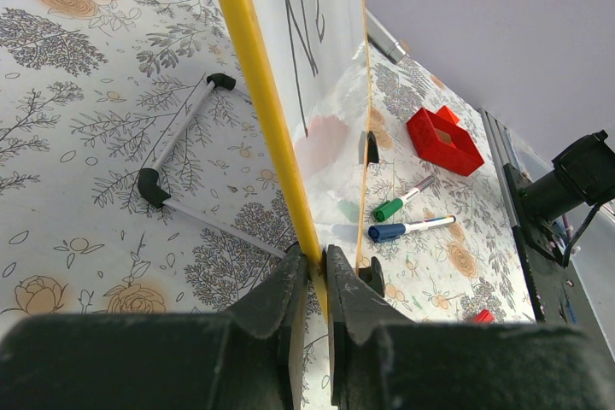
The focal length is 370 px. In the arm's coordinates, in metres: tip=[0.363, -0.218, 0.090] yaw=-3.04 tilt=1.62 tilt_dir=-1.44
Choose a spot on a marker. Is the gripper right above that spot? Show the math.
Marker: at (383, 232)
Where the gripper would land: (238, 331)
Offset right in the image ≈ 0.109 m
Offset up in the image ≈ 0.111 m
Image right, in the arm's axes = (cos(yaw), sin(yaw)) = (cos(-3.04), sin(-3.04)) = (-0.995, -0.101)
Image up, in the arm's axes = (-sin(yaw), cos(yaw)) = (0.101, -0.995)
Move = offset right * image right + offset up * image up = 0.109 * (-0.995, -0.101) + 0.111 * (0.101, -0.995) = (-0.097, -0.121) m
Goal = tip + move = (0.363, -0.218) + (-0.097, -0.121) = (0.266, -0.339) m
Length of the move = sqrt((-0.097)^2 + (-0.121)^2) = 0.155 m
Lined up (within 0.02 m)? 0.155 >= 0.02, so no
